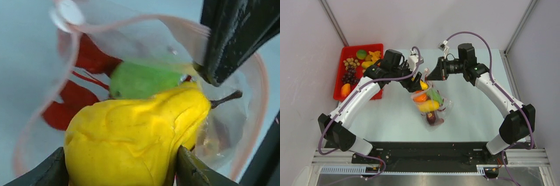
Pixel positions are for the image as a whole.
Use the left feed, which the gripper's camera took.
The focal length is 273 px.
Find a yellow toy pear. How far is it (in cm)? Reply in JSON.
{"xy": [128, 151], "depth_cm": 12.6}
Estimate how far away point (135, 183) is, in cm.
12.7
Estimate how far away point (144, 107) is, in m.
0.139
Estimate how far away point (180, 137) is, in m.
0.143
